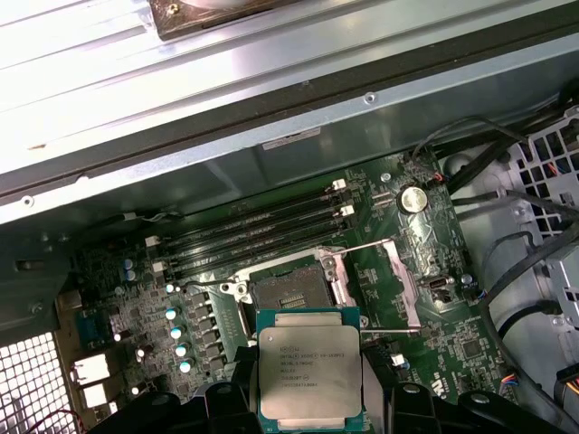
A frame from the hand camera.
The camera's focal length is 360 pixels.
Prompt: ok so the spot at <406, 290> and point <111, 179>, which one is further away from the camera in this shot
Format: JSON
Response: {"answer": "spot at <406, 290>"}

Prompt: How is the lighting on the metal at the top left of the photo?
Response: Very bright and overexposed

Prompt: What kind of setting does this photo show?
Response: It shows the inside of an open metal computer case with a motherboard in it.

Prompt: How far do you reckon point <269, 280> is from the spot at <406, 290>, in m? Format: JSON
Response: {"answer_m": 0.107}

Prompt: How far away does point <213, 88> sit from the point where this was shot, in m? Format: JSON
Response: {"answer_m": 0.305}

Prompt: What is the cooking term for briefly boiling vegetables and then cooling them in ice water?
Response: Blanching

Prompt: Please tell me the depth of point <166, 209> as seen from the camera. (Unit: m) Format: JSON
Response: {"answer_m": 0.253}

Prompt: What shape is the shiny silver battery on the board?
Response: It is round and flat, like a coin.

